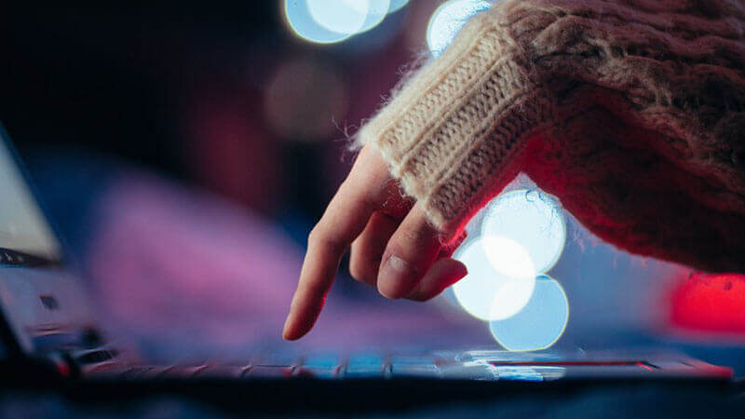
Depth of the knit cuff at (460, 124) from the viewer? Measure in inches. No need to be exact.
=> 8
